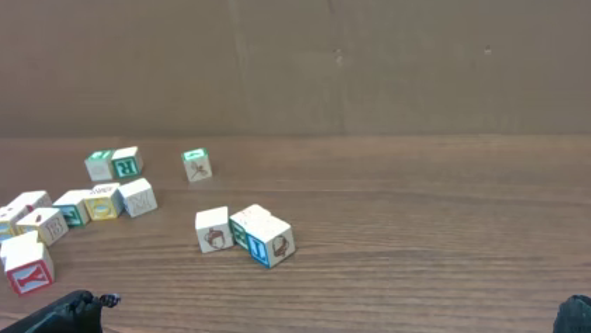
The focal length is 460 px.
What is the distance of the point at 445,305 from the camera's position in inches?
13.27

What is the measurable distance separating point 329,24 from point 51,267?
1.361 feet

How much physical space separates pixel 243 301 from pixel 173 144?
0.401 metres

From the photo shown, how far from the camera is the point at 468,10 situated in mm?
524

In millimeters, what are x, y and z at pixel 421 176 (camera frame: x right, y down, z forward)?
(146, 11, 512)

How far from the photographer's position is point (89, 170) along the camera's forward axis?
2.073 ft

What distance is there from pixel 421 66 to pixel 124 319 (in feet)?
1.431

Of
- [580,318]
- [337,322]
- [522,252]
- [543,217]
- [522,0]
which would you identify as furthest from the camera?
[522,0]

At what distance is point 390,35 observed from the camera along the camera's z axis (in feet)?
1.870

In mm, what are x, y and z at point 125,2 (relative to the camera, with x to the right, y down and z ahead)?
(-246, -241, 682)

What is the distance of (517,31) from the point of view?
51.5 centimetres

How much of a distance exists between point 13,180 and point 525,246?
0.680 metres

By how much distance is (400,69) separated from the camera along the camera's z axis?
58.5 cm

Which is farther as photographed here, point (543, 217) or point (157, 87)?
point (157, 87)

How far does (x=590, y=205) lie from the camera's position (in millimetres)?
411

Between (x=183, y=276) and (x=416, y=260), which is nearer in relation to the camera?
(x=416, y=260)

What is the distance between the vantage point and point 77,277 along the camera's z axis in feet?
1.479

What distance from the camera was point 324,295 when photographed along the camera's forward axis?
0.370 meters

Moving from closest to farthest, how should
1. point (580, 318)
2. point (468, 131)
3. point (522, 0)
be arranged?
point (580, 318), point (522, 0), point (468, 131)

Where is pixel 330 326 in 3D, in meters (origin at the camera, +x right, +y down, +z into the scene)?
(0.027, 0.119, 0.340)

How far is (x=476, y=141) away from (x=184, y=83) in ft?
1.435

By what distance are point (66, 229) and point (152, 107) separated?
0.281 meters

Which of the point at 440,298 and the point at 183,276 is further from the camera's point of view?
the point at 183,276
